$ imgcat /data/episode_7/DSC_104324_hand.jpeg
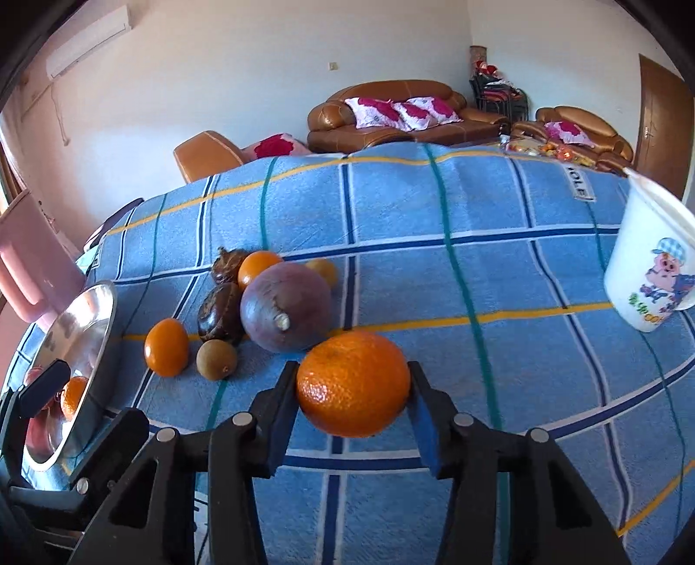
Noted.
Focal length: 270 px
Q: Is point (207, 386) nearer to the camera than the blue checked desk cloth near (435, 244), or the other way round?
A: point (207, 386)
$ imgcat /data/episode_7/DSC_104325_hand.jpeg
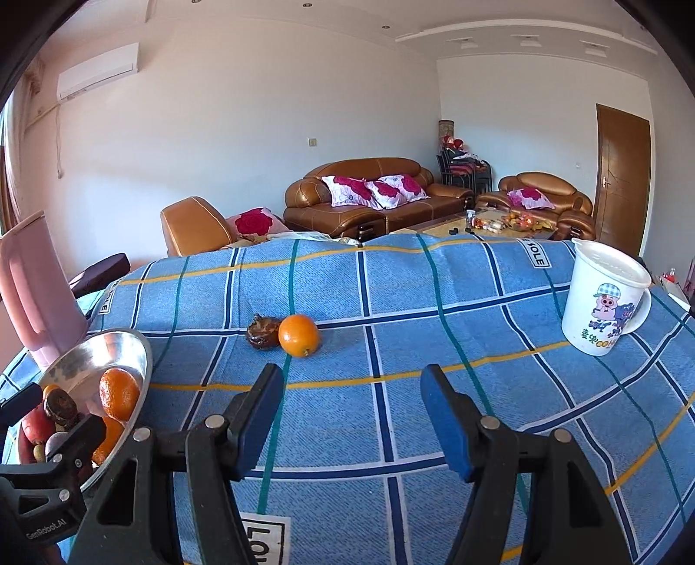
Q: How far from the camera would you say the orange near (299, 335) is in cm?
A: about 23 centimeters
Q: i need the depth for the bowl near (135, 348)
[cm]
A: about 21 centimeters
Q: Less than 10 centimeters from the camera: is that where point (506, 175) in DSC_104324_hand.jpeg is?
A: no
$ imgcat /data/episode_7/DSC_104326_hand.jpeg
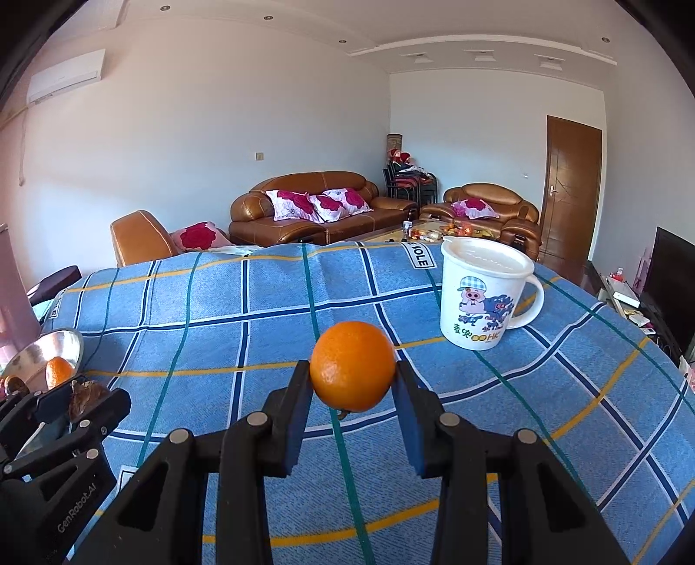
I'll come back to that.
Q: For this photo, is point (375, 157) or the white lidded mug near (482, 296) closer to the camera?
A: the white lidded mug near (482, 296)
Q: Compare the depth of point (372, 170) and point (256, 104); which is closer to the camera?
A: point (256, 104)
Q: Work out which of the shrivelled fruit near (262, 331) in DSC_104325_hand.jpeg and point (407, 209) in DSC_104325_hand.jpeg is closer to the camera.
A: the shrivelled fruit near (262, 331) in DSC_104325_hand.jpeg
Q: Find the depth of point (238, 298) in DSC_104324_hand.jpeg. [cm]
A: about 16 centimeters
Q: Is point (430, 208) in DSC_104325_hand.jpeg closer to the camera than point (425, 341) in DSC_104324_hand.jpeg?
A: no
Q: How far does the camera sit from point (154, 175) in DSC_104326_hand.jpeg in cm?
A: about 169 centimeters
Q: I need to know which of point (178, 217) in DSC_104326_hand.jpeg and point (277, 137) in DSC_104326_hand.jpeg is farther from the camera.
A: point (277, 137) in DSC_104326_hand.jpeg
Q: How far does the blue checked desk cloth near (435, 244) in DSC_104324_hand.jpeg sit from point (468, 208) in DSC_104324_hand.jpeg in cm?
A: about 4 centimeters
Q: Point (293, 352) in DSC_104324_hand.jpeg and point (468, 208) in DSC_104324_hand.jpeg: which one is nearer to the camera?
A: point (293, 352) in DSC_104324_hand.jpeg
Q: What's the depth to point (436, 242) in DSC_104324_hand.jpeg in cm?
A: about 20 centimeters
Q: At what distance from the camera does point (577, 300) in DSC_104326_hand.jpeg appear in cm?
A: about 24 centimeters
